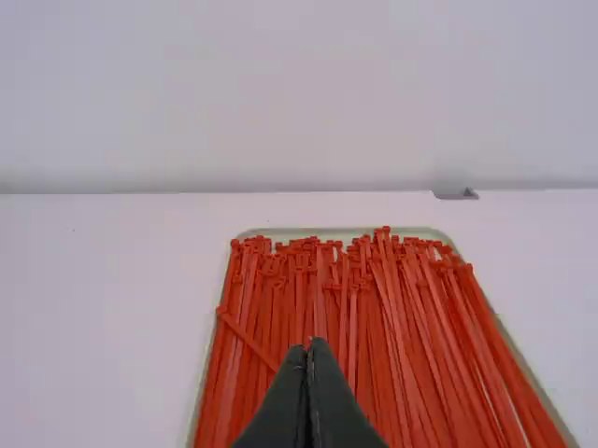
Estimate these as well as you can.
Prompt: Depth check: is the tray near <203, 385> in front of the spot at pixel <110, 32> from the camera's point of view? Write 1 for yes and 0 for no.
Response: 1

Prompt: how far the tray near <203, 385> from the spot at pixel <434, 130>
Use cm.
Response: 47.1 cm

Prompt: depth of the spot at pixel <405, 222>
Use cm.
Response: 49.6 cm

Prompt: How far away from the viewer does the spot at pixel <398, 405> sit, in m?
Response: 0.265 m

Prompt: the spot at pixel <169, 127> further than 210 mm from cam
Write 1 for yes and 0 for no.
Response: 1

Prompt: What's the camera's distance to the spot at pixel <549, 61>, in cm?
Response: 50.7 cm

